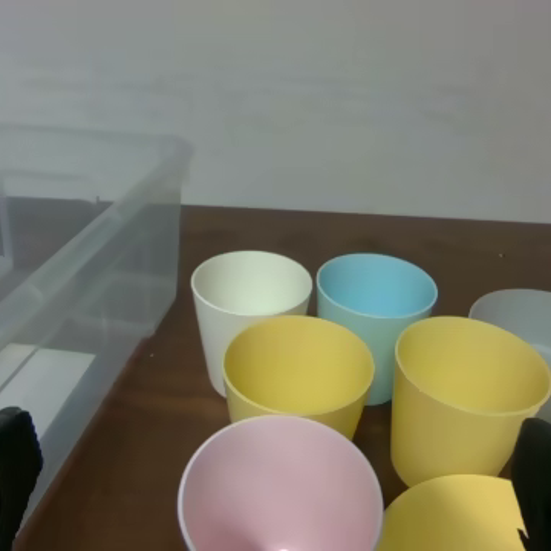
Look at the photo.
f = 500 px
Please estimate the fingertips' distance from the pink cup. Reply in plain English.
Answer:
Straight-line range from the fingertips to the pink cup: 15.0 cm.
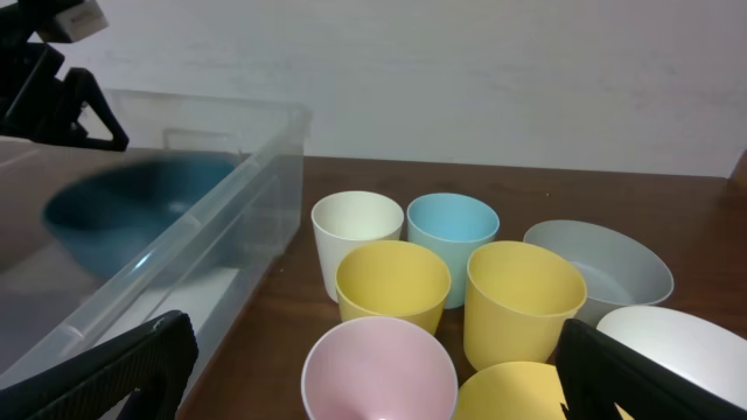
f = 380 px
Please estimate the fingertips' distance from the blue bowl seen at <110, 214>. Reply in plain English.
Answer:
Straight-line range from the fingertips to the blue bowl seen at <110, 214>: 35.9 cm.
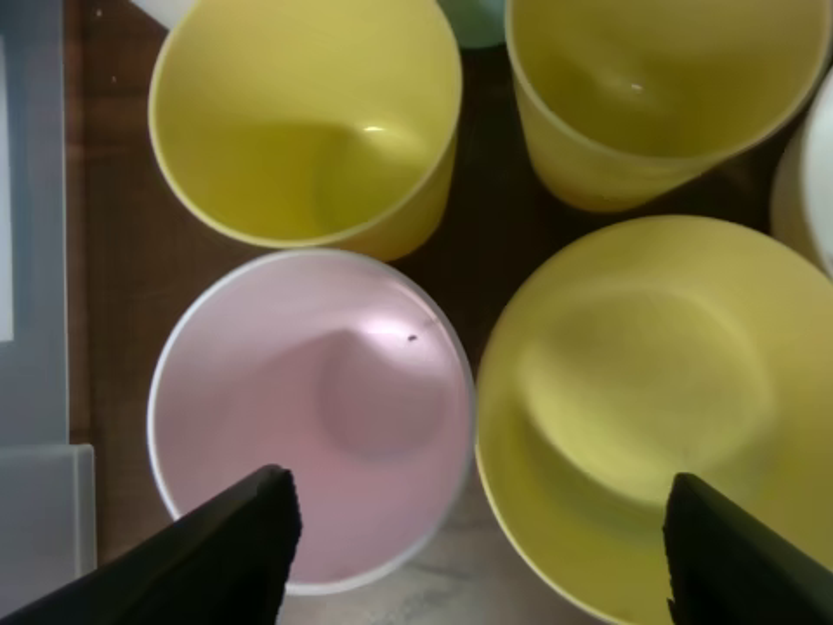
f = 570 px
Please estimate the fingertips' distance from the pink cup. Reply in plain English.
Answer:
Straight-line range from the fingertips to the pink cup: 12.4 cm.
